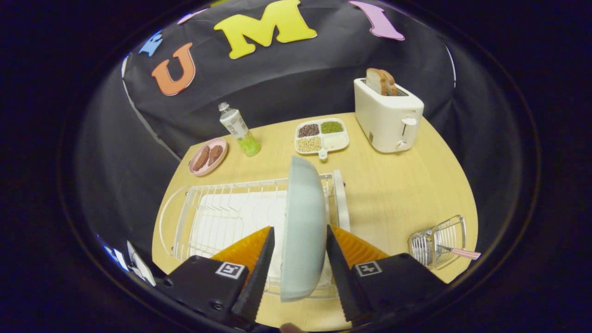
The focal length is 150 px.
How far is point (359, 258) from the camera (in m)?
0.081
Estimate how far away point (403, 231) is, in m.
0.221
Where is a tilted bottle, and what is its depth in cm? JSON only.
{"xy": [239, 129], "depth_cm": 36.7}
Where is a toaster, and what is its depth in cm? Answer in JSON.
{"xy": [388, 118], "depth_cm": 26.1}
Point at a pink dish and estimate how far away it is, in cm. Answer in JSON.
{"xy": [208, 156], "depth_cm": 50.8}
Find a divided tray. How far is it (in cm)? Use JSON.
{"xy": [321, 135], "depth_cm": 43.6}
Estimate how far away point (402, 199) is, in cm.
26.9
